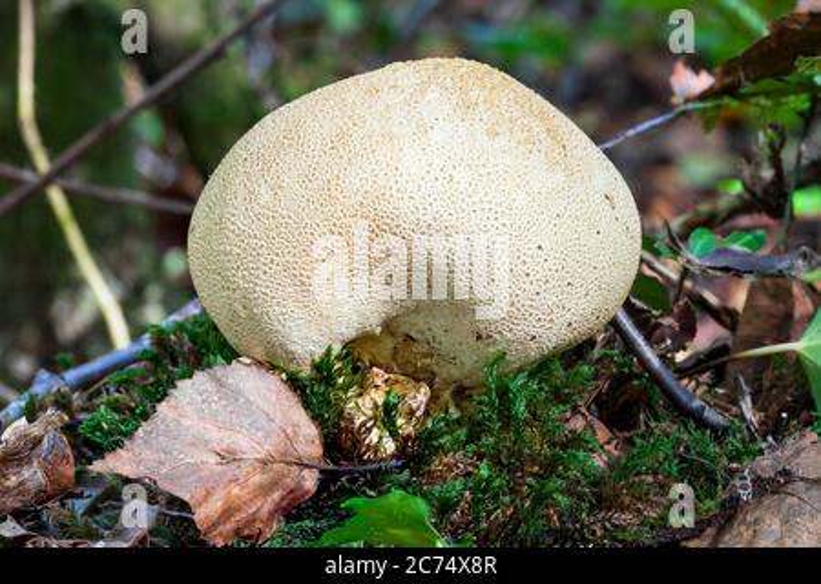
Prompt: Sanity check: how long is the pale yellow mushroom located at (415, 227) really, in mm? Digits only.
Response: 89

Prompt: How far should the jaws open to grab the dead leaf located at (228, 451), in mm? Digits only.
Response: 43

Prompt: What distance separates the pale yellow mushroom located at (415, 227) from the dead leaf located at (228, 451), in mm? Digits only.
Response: 56

